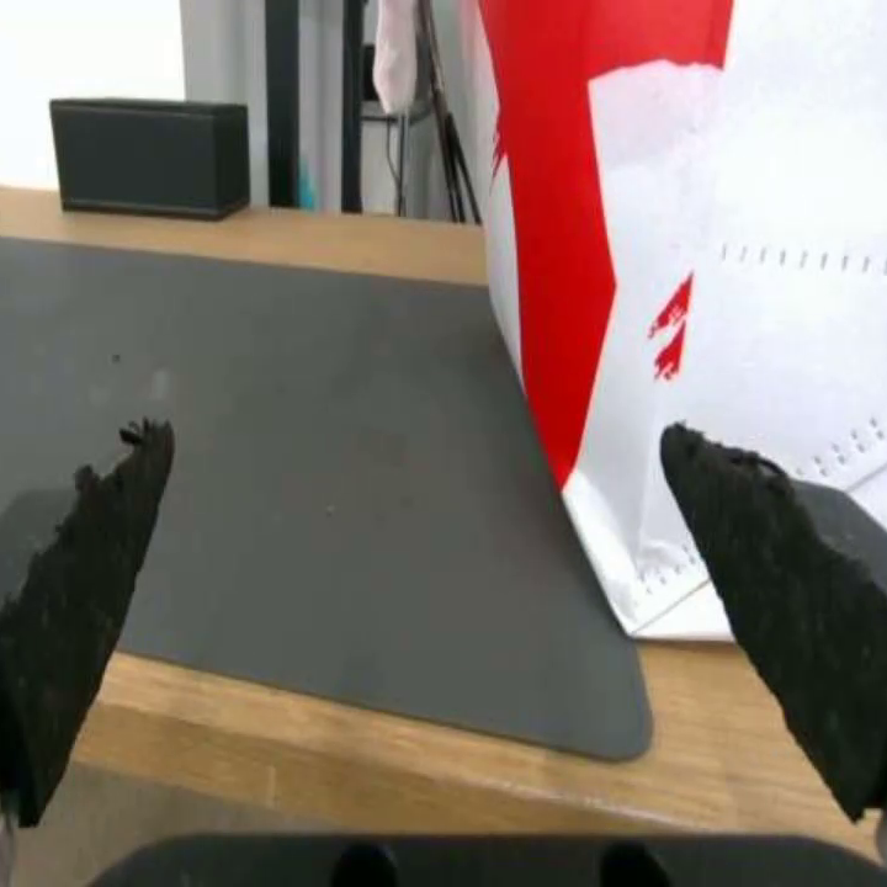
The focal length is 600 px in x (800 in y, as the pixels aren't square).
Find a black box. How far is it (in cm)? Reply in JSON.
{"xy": [131, 155], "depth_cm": 70.7}
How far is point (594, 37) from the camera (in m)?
0.179
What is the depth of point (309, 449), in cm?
31.5
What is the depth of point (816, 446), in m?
0.180
